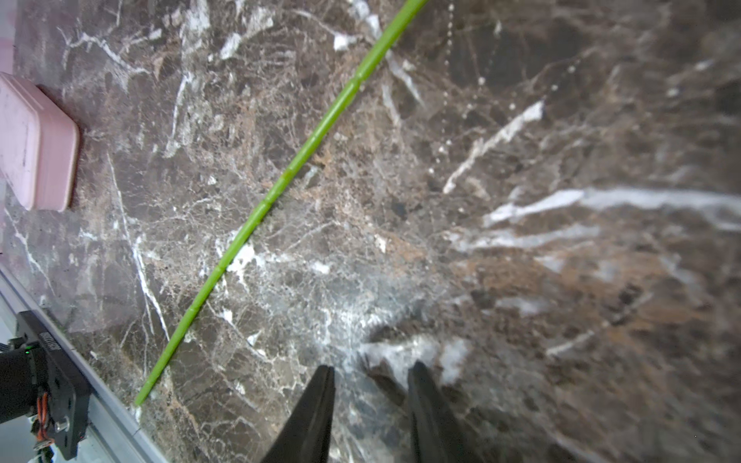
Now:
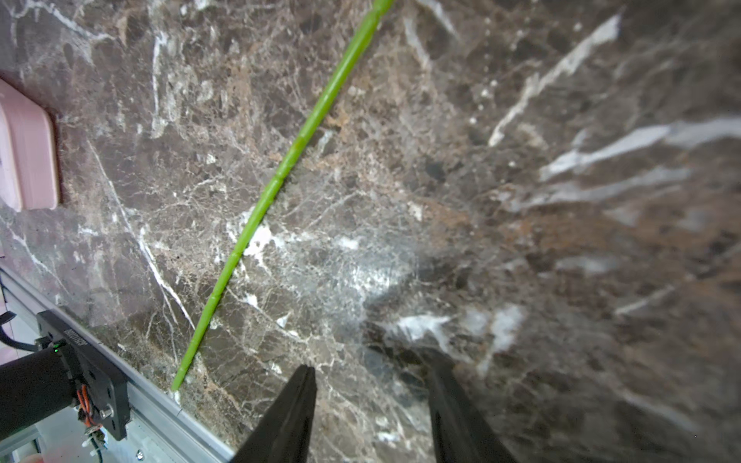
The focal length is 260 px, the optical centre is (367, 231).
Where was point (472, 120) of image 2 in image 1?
[431, 171]
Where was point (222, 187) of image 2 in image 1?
[217, 206]
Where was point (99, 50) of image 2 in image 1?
[135, 80]
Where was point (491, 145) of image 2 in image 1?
[445, 192]
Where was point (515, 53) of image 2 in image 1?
[465, 121]
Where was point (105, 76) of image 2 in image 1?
[135, 102]
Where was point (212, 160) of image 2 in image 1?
[213, 181]
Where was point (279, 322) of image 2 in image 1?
[250, 340]
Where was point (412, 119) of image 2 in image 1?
[383, 164]
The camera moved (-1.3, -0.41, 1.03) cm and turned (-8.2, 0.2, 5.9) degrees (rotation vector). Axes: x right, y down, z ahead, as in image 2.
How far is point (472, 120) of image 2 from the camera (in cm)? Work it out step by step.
Match in image 1: (431, 171)
Lens distortion: small
With the camera's turn undone = (431, 171) rotated by (8.2, -0.2, -5.9) degrees = (424, 124)
Parallax in x = 424 - 472 = -48 px
Pixels from centre = 424 - 367 = 57 px
Depth = (focal length * move right - pixels from centre * move ahead) / parallax = (260 * (-1.3) - 57 * 1.03) / (-48) = (-338 - 58.71) / (-48) = -396.71 / (-48) = 8.3 cm
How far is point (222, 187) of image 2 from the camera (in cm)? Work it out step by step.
Match in image 1: (217, 206)
Lens distortion: small
With the camera's turn undone = (217, 206) rotated by (8.2, -0.2, -5.9) degrees = (209, 184)
Parallax in x = 209 - 222 = -13 px
Pixels from centre = 209 - 367 = -158 px
Depth = (focal length * move right - pixels from centre * move ahead) / parallax = (260 * (-1.3) - (-158) * 1.03) / (-13) = (-338 - (-162.74)) / (-13) = -175.26 / (-13) = 13.5 cm
